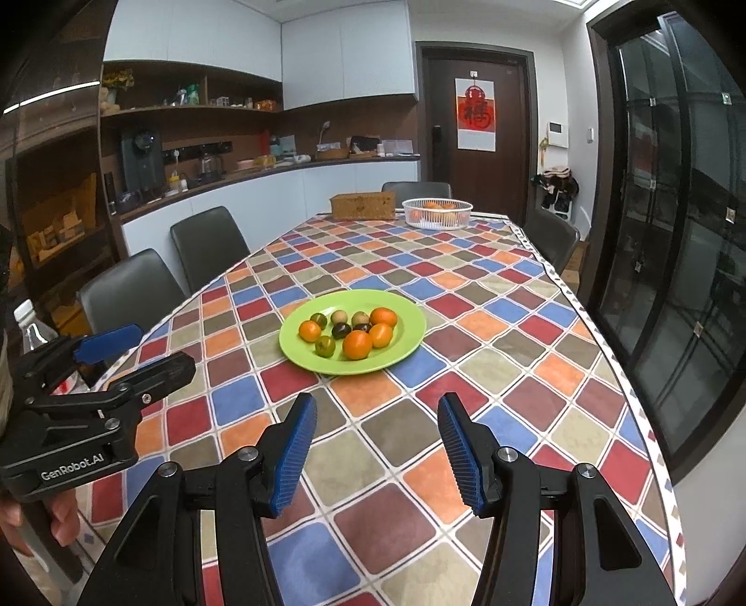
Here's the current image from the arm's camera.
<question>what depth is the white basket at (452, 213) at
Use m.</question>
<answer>About 0.889 meters from the camera.</answer>
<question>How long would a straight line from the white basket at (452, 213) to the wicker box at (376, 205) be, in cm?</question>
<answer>About 31.5 centimeters apart.</answer>
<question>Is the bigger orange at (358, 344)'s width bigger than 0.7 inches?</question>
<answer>Yes.</answer>
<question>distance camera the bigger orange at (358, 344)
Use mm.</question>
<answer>About 367 millimeters from the camera.</answer>
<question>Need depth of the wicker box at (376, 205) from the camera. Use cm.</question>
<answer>The wicker box at (376, 205) sits about 105.7 centimeters away.</answer>
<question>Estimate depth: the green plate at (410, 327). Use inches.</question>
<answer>Roughly 16.8 inches from the viewpoint.</answer>
